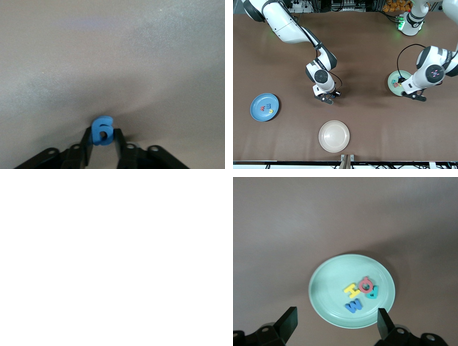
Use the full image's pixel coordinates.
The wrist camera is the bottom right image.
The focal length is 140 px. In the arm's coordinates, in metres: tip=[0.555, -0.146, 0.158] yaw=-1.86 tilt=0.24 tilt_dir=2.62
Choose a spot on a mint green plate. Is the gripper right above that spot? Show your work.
Mint green plate: pixel (328, 282)
Where the gripper would land: (345, 267)
Error right in the picture ≈ -0.045 m
Error up in the picture ≈ -0.039 m
Picture right, in the arm's axes = (cos(yaw), sin(yaw)) = (cos(-1.86), sin(-1.86)) = (-0.285, -0.958)
Picture up, in the arm's axes = (-sin(yaw), cos(yaw)) = (0.958, -0.285)
Move = error right × picture right + error up × picture up = -0.045 × (-0.285, -0.958) + (-0.039) × (0.958, -0.285) = (-0.025, 0.054) m
New position = tip + move = (0.555, -0.146) + (-0.025, 0.054) = (0.530, -0.092) m
Length of the move = √((-0.025)² + 0.054²) = 0.060 m
Lined up (within 0.02 m)? 0.060 ≥ 0.02, so no
